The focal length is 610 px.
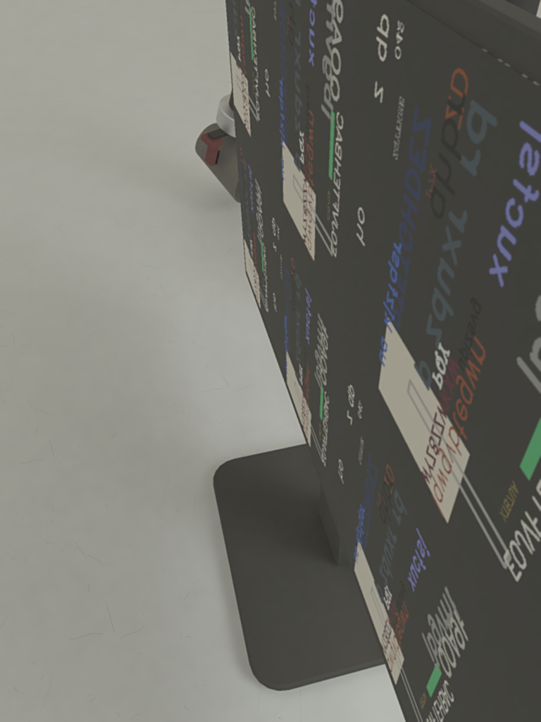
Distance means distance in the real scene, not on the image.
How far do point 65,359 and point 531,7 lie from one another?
59.2 cm

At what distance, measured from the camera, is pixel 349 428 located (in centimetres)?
35.7

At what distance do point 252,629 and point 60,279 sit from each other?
571 mm

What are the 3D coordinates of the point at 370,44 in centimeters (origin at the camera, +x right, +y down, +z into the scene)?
(3.7, -11.6, 22.3)

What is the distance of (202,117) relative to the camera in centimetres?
125.1

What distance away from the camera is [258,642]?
0.48 m

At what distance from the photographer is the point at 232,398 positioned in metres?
0.68

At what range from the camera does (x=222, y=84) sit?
138.2 cm

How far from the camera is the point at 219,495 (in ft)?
1.90

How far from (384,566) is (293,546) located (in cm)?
21.2

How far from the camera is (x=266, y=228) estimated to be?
0.50 m

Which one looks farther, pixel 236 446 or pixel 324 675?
pixel 236 446

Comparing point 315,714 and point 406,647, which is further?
point 315,714

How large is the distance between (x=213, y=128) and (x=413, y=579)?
789 mm

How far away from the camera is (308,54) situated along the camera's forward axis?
30.0cm

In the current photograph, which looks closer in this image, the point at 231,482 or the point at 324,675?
the point at 324,675

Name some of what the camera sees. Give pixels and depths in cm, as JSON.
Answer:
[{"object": "monitor", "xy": [394, 349], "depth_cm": 25.8}]

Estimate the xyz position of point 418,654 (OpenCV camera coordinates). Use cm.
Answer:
(7.4, 14.8, 30.6)
